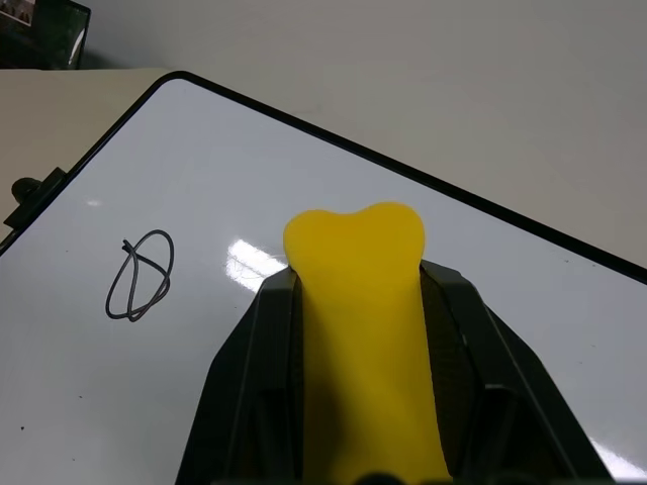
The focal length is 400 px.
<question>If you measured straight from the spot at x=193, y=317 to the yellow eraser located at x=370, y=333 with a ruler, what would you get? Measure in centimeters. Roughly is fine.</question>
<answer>7 centimeters.</answer>
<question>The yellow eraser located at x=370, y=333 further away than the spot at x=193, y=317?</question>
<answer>Nope.</answer>
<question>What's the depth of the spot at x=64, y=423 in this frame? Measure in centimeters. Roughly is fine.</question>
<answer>13 centimeters.</answer>
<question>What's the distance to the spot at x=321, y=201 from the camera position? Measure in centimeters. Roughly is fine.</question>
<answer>14 centimeters.</answer>
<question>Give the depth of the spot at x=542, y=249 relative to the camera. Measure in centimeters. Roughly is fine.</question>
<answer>12 centimeters.</answer>
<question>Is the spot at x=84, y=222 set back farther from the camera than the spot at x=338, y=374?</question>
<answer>Yep.</answer>
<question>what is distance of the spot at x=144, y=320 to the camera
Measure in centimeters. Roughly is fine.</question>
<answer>14 centimeters.</answer>
